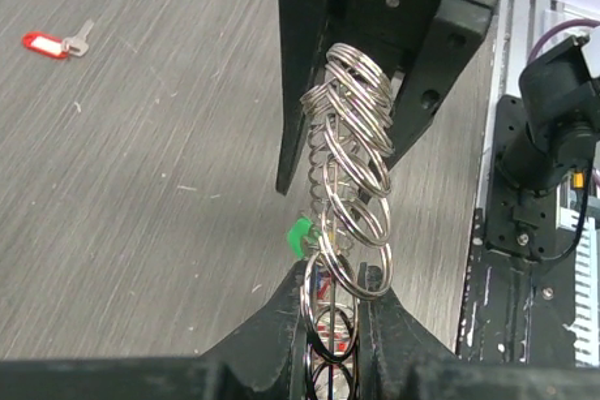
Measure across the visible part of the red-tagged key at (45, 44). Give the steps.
Physical span ≈ 4.9 cm
Edge pixels: (24, 36), (68, 53)
Span in the image = √((68 − 24)² + (53 − 36)²) = 47 px
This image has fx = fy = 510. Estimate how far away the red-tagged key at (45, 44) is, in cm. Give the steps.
Depth = focal length × physical span / span in the image = 510 × 4.9 / 47 = 53.2 cm
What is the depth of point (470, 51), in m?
0.210
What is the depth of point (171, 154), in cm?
47.8
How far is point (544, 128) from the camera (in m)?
0.429
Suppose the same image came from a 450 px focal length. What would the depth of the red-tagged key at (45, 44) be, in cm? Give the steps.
Depth = focal length × physical span / span in the image = 450 × 4.9 / 47 = 46.9 cm
